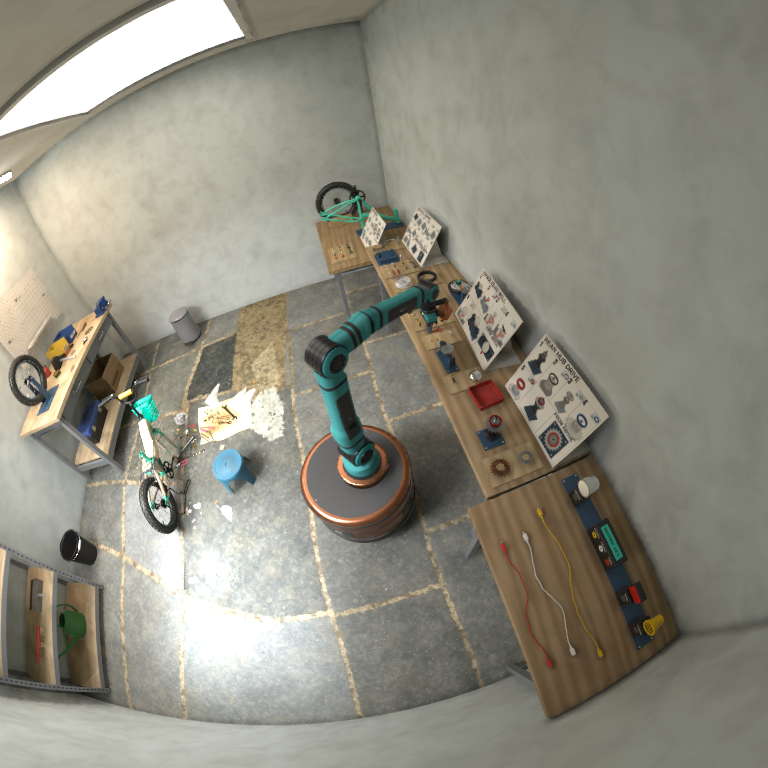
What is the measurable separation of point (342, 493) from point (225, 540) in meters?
1.040

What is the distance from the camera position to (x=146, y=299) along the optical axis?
3.102 m

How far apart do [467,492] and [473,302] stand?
3.737 ft

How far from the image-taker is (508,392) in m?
1.374

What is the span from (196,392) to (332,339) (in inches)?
93.84

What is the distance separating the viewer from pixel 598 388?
1022 millimetres

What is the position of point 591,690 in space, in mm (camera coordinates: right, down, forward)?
(652, 964, 595)

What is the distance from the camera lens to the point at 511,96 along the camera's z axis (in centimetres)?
83.9

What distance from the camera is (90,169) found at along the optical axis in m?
1.851

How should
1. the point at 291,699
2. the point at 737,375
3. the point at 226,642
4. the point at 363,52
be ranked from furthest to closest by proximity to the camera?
1. the point at 363,52
2. the point at 226,642
3. the point at 291,699
4. the point at 737,375

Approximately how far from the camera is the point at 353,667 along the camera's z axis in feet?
4.500

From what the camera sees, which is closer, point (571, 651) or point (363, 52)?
point (571, 651)

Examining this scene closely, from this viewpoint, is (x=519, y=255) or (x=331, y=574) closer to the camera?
(x=519, y=255)

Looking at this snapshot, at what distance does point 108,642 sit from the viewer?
136.7 cm

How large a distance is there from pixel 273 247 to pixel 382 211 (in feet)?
3.894

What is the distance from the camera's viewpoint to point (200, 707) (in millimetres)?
1160

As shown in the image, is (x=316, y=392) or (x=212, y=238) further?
(x=212, y=238)

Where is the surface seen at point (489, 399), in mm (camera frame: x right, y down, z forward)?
(441, 65, 1362)

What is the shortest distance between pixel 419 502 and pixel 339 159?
3020mm

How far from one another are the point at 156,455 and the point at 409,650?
2129mm

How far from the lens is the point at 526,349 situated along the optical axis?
1483 mm

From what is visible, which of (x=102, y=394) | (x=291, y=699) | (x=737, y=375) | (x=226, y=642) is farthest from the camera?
(x=102, y=394)

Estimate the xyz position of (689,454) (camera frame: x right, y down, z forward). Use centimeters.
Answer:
(83.4, 19.2, 63.8)
